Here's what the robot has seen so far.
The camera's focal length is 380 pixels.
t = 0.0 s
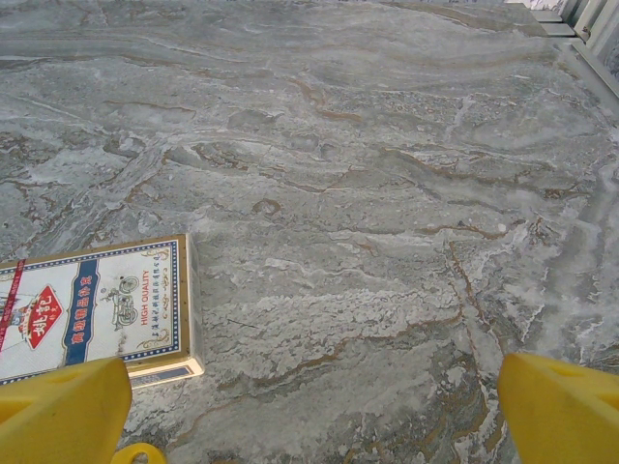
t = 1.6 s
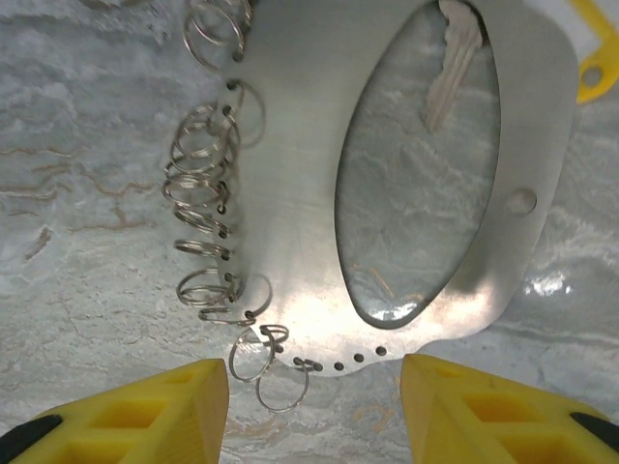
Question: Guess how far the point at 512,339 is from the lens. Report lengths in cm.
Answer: 13.9

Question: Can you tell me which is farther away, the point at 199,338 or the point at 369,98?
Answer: point at 199,338

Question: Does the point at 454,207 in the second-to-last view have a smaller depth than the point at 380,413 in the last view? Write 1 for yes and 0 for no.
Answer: 0

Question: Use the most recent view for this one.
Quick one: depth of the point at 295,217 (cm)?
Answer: 14.7

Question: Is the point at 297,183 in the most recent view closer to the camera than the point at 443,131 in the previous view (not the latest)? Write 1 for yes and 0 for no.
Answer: 1

